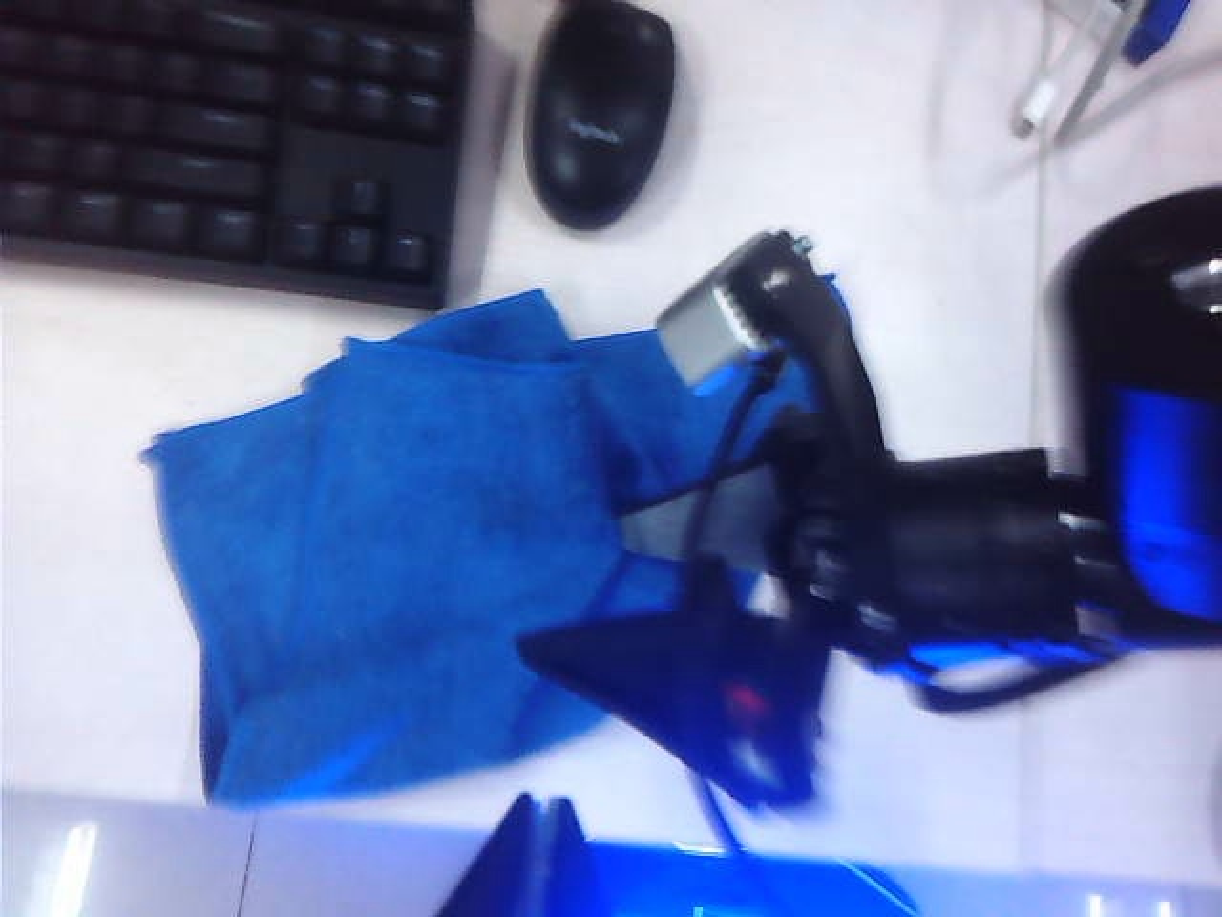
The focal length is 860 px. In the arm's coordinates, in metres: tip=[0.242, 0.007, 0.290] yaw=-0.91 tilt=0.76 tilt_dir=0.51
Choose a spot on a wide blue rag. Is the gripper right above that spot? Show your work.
Wide blue rag: pixel (384, 554)
Going straight down, the gripper lands at: (502, 714)
Offset right in the picture ≈ -0.048 m
Offset up in the picture ≈ 0.057 m
Picture right, in the arm's axes = (cos(yaw), sin(yaw)) = (cos(-0.91), sin(-0.91)) = (0.614, -0.790)
Picture up, in the arm's axes = (-sin(yaw), cos(yaw)) = (0.790, 0.614)
Move = offset right · picture right + offset up · picture up = -0.048 · (0.614, -0.790) + 0.057 · (0.790, 0.614) = (0.016, 0.073) m
Target = tip + move = (0.242, 0.007) + (0.016, 0.073) = (0.258, 0.080) m
Length of the move = √(0.016² + 0.073²) = 0.075 m
Lined up (within 0.02 m)? 0.075 ≥ 0.02, so no
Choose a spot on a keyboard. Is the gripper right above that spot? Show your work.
Keyboard: pixel (231, 134)
Going straight down, the gripper lands at: (502, 714)
Offset right in the picture ≈ -0.116 m
Offset up in the picture ≈ 0.212 m
Picture right, in the arm's axes = (cos(yaw), sin(yaw)) = (cos(-0.91), sin(-0.91)) = (0.614, -0.790)
Picture up, in the arm's axes = (-sin(yaw), cos(yaw)) = (0.790, 0.614)
Move = offset right · picture right + offset up · picture up = -0.116 · (0.614, -0.790) + 0.212 · (0.790, 0.614) = (0.096, 0.222) m
Target = tip + move = (0.242, 0.007) + (0.096, 0.222) = (0.338, 0.229) m
Length of the move = √(0.096² + 0.222²) = 0.242 m
Lined up (within 0.02 m)? 0.242 ≥ 0.02, so no
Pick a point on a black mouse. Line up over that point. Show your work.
Black mouse: pixel (602, 106)
Going straight down, the gripper lands at: (502, 714)
Offset right in the picture ≈ 0.026 m
Offset up in the picture ≈ 0.248 m
Picture right, in the arm's axes = (cos(yaw), sin(yaw)) = (cos(-0.91), sin(-0.91)) = (0.614, -0.790)
Picture up, in the arm's axes = (-sin(yaw), cos(yaw)) = (0.790, 0.614)
Move = offset right · picture right + offset up · picture up = 0.026 · (0.614, -0.790) + 0.248 · (0.790, 0.614) = (0.212, 0.132) m
Target = tip + move = (0.242, 0.007) + (0.212, 0.132) = (0.454, 0.139) m
Length of the move = √(0.212² + 0.132²) = 0.250 m
Lined up to begin with (within 0.02 m)? 0.250 ≥ 0.02, so no
